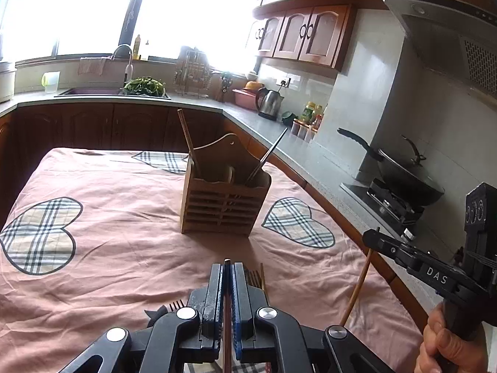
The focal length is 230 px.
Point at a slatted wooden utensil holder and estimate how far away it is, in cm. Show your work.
Location: (224, 205)
Endpoints: (224, 232), (227, 134)
Apparent span = sqrt((227 - 224)^2 + (232 - 134)^2) = 98 px
Real span ≈ 18.8 cm
Depth = focal length * real span / apparent span = 230 * 18.8 / 98 = 44.1 cm
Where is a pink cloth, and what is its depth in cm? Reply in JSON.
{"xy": [107, 264], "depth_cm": 31.5}
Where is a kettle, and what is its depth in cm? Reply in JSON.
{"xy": [270, 102], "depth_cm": 152.5}
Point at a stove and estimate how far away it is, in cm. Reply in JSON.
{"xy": [392, 205], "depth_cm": 66.0}
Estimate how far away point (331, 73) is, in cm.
102.5
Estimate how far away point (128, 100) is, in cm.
118.1
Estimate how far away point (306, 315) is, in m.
0.331
